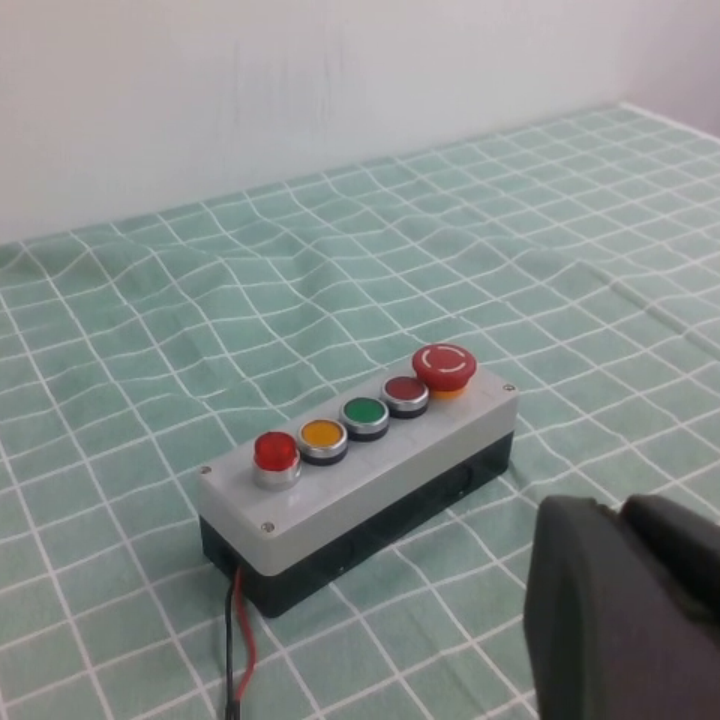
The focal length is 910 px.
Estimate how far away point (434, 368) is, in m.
0.55
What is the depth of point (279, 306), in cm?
77.0
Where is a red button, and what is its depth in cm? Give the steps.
Location: (444, 366)
Endpoints: (413, 368), (476, 368)
Apparent size = 476 − 413 = 63 px
Physical size ≈ 3.8 cm
Depth = focal length × physical size ÷ apparent size = 910 × 3.8 ÷ 63 = 54.9 cm
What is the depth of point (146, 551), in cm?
55.6
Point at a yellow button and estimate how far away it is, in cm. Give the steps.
Location: (320, 434)
Endpoints: (302, 433), (341, 433)
Apparent size = 341 − 302 = 39 px
Physical size ≈ 2.2 cm
Depth = focal length × physical size ÷ apparent size = 910 × 2.2 ÷ 39 = 51.3 cm
